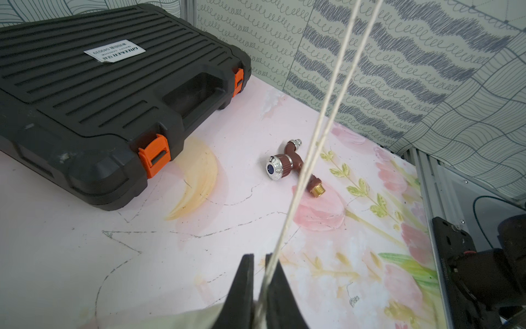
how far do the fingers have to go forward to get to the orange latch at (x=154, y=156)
~14.0 cm

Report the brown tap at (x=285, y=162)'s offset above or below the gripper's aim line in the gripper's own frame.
5.0 cm down

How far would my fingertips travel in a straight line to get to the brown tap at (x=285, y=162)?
~21.4 cm

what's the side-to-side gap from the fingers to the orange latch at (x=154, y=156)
12.8 cm left

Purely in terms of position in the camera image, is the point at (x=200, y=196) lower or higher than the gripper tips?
higher

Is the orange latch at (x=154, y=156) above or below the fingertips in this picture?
above

